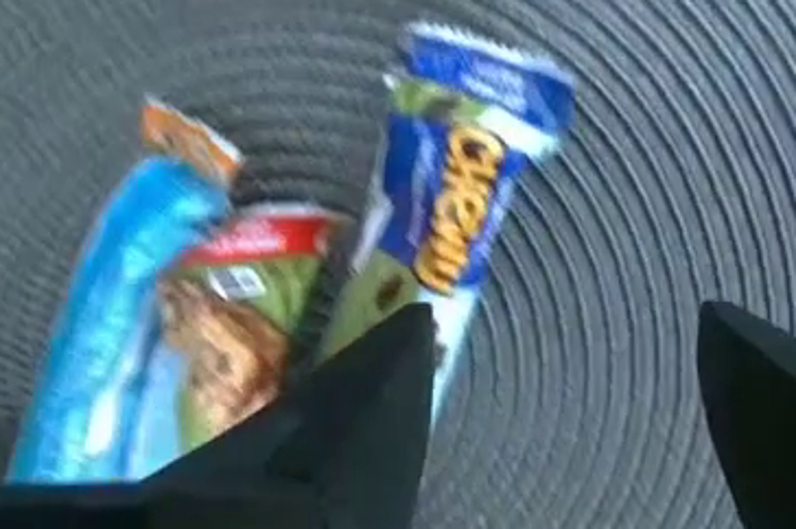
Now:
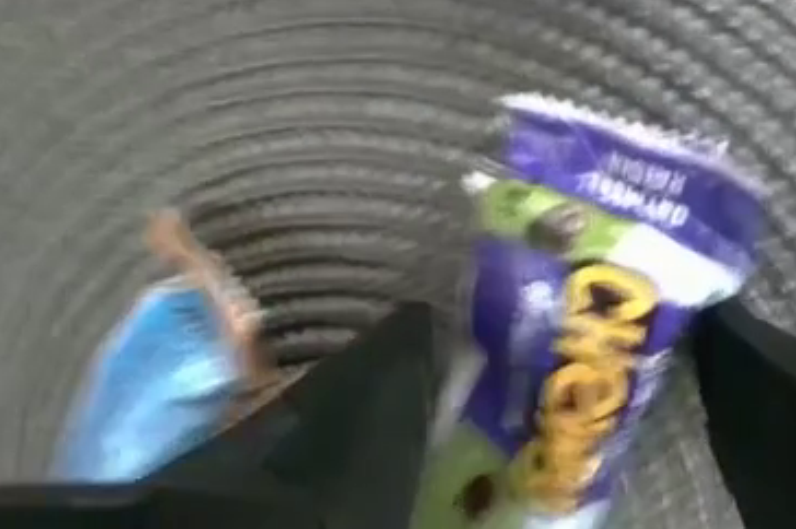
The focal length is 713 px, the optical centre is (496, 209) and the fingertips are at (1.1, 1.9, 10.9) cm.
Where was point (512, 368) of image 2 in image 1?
[413, 200]
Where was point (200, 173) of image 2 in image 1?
[180, 84]
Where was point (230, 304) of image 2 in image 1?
[216, 157]
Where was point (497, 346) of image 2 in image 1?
[402, 188]
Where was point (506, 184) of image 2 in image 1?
[409, 82]
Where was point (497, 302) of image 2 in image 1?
[402, 157]
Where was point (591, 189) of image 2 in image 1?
[463, 85]
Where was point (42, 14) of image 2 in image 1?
out of view
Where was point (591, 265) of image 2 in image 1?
[462, 128]
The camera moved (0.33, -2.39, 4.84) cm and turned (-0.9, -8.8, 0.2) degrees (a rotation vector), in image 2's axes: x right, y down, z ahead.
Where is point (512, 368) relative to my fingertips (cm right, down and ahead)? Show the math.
In image 1: (413, 200)
Lens distortion: small
Corrected for the turn = (413, 200) rotated by (0.9, 8.8, -0.2) degrees = (523, 189)
Disparity in y = 189 - 368 = -179 px
Pixels from centre = 189 - 209 = -20 px
Depth = (focal length · move down - pixels from centre · move ahead) / disparity = (713 · (-2.39) - (-20) · 4.84) / (-179) = (-1704.07 - (-96.8)) / (-179) = -1607.27 / (-179) = 9.0 cm
Right of the camera = (x - centre x) · depth / focal length = (512 - 496) · 9.0 / 713 = 0.2 cm
Down from the camera = (y - centre y) · depth / focal length = (368 - 209) · 9.0 / 713 = 2.0 cm
Offset = (right, down, depth) - fingertips = (0.2, 2.0, 9.0) - (1.1, 1.9, 10.9) = (-0.9, 0.1, -1.9) cm
Between the fingers? yes
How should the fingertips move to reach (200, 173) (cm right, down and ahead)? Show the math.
In image 1: (180, 84)
Lens distortion: small
Corrected for the turn = (180, 84) rotated by (0.9, 8.8, -0.2) degrees = (302, 80)
Disparity in x = 302 - 200 = 102 px
Pixels from centre = 302 - 496 = -194 px
Depth = (focal length · move right - pixels from centre · move ahead) / disparity = (713 · 0.33 - (-194) · 4.84) / 102 = (235.29 - (-938.96)) / 102 = 1174.25 / 102 = 11.5 cm
Right of the camera = (x - centre x) · depth / focal length = (200 - 496) · 11.5 / 713 = -4.8 cm
Down from the camera = (y - centre y) · depth / focal length = (173 - 209) · 11.5 / 713 = -0.6 cm
Offset = (right, down, depth) - fingertips = (-4.8, -0.6, 11.5) - (1.1, 1.9, 10.9) = (-5.9, -2.5, 0.6) cm
Between the fingers? no
